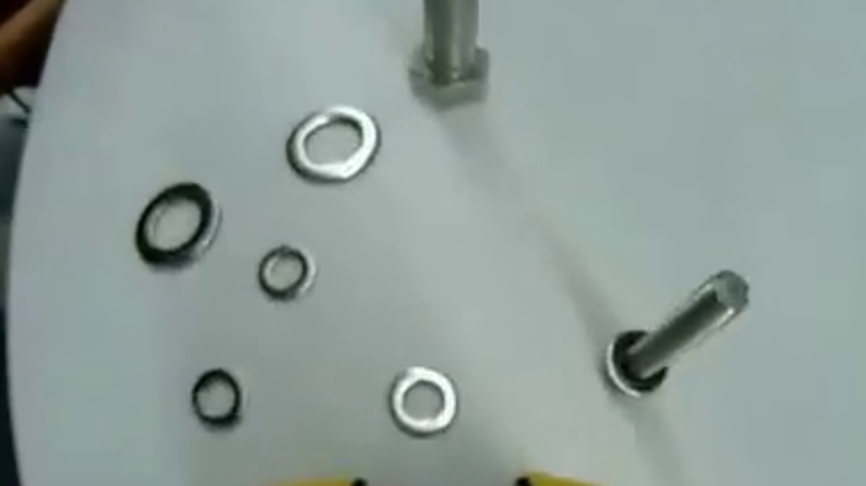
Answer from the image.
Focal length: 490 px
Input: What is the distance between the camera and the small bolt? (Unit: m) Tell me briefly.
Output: 0.103 m or so.
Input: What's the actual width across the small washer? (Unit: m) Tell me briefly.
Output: Looks like 0.019 m.
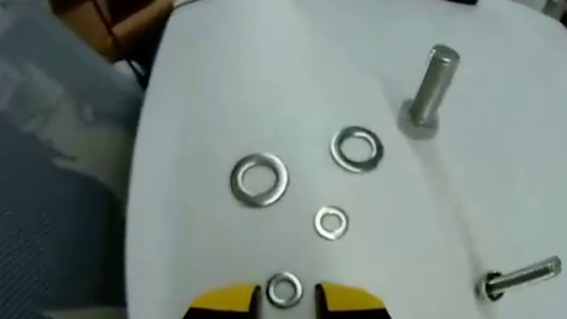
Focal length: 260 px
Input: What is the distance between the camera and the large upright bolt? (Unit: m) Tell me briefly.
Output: 0.140 m or so.
